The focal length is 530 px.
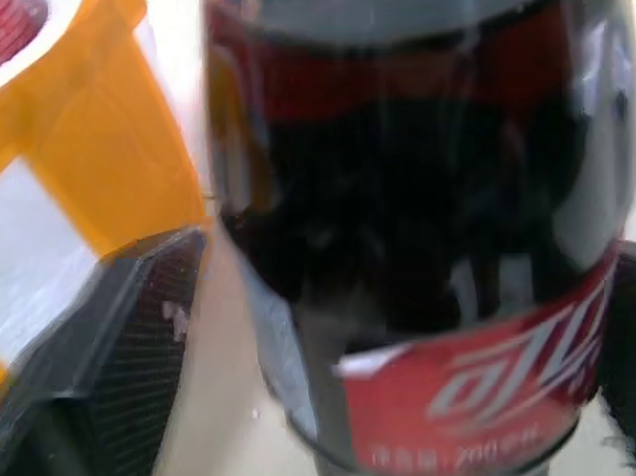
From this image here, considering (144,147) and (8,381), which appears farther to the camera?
(144,147)

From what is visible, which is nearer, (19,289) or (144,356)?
(144,356)

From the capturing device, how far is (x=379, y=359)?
61 mm

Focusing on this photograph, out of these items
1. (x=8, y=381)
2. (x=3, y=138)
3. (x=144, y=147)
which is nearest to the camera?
(x=8, y=381)

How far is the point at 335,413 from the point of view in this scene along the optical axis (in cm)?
6.3

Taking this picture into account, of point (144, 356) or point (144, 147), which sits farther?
point (144, 147)

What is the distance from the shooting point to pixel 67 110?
0.109m

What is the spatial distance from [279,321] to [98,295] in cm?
2.4

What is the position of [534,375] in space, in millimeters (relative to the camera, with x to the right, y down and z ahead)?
(27, 17, 67)

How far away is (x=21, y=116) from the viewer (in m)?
0.098

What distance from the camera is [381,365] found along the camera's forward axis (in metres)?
0.062

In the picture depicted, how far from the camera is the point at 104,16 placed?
0.382 feet

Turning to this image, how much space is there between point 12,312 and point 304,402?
73mm

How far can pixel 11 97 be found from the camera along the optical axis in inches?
3.76

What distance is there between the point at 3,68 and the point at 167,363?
6.9 centimetres

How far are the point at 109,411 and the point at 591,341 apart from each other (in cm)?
6.3

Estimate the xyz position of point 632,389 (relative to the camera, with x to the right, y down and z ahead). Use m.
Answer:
(0.042, 0.020, 0.072)

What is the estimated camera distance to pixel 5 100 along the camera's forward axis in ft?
0.311

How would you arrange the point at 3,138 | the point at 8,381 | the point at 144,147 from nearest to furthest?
the point at 8,381, the point at 3,138, the point at 144,147

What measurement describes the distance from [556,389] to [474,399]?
0.013m

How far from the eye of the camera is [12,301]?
0.105m

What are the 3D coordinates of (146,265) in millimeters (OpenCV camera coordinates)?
(-24, 4, 73)
